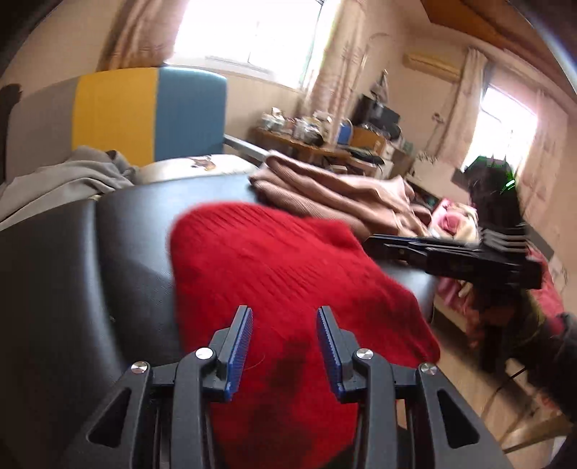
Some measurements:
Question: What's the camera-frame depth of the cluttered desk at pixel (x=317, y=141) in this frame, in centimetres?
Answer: The camera is separated from the cluttered desk at pixel (x=317, y=141) by 115.9 cm.

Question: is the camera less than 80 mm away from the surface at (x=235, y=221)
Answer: no

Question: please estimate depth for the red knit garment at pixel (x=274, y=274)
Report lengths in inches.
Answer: From the viewpoint of this photo, the red knit garment at pixel (x=274, y=274) is 6.3 in away.

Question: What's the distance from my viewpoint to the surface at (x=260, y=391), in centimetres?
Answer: The camera is separated from the surface at (x=260, y=391) by 11.0 cm.

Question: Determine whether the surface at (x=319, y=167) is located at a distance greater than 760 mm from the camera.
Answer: yes

